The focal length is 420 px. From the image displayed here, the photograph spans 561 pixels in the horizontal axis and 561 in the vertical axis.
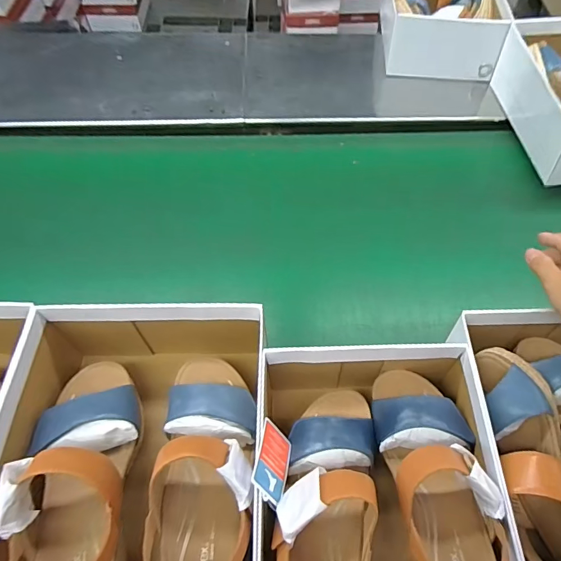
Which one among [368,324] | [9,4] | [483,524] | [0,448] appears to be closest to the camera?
[483,524]

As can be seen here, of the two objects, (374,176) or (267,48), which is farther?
(267,48)

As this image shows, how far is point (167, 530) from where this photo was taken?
1.136 feet

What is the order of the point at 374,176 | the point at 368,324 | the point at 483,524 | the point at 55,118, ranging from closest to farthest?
1. the point at 483,524
2. the point at 368,324
3. the point at 374,176
4. the point at 55,118

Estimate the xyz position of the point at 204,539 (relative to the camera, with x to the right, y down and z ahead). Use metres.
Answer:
(-0.065, 0.223, 0.345)

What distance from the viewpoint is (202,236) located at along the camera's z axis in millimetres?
672

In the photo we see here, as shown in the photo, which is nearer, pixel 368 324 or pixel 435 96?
pixel 368 324

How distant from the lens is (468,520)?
340 mm

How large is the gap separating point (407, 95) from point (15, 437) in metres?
0.889

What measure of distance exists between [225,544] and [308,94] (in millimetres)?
771

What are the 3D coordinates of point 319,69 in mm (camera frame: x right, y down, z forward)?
(81, -406, 878)

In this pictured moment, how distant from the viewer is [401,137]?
0.770 meters

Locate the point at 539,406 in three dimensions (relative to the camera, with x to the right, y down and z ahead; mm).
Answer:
(256, 124, 383)

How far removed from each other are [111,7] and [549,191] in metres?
2.158

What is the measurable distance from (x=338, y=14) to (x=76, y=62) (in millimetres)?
1379

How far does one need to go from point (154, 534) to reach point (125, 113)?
0.706 meters

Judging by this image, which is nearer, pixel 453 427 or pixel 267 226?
pixel 453 427

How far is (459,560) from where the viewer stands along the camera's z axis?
1.051ft

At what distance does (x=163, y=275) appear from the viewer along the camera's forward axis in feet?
2.175

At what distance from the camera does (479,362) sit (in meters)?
0.415

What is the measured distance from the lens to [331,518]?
0.359m

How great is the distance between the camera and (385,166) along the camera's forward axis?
0.746m

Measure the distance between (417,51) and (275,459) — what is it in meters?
0.800
